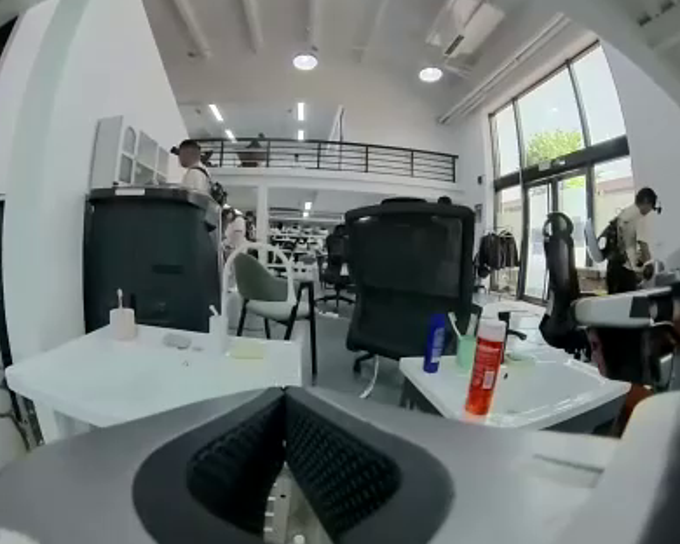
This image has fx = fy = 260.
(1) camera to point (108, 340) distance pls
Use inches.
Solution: 25.0 inches
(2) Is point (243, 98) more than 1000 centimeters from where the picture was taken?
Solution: No
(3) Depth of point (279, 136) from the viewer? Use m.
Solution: 6.279 meters
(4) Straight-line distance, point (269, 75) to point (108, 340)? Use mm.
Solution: 7008 millimeters
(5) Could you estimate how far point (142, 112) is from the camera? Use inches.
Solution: 76.5 inches
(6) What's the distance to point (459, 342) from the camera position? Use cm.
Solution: 85.4 centimeters
